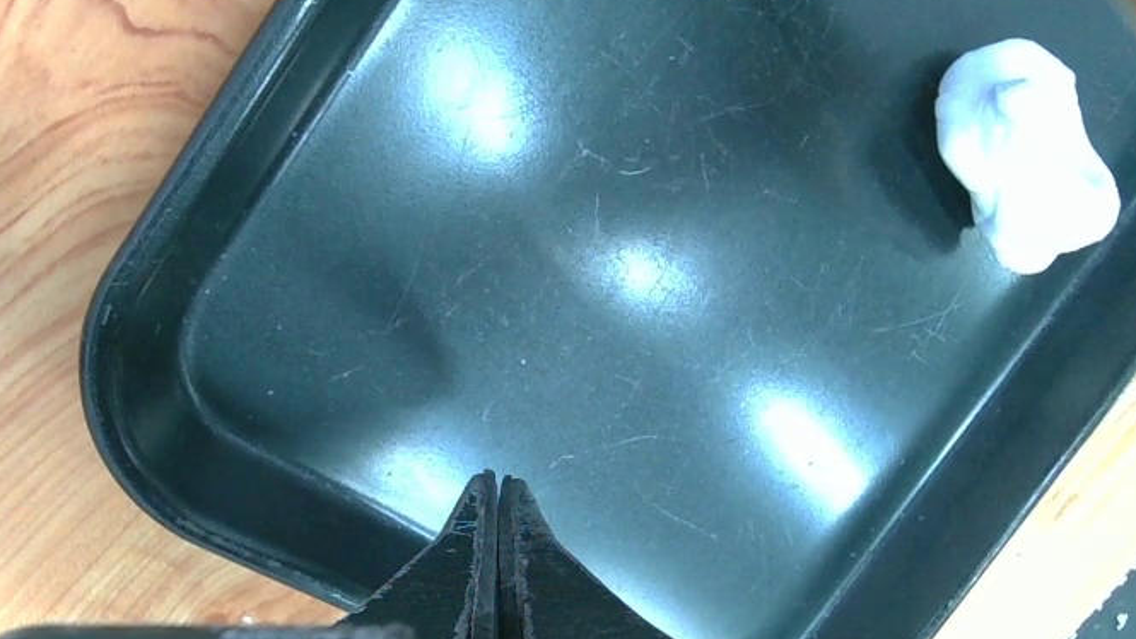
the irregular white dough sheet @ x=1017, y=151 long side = 6 cm
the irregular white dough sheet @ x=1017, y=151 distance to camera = 18 cm
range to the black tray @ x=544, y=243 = 17 cm
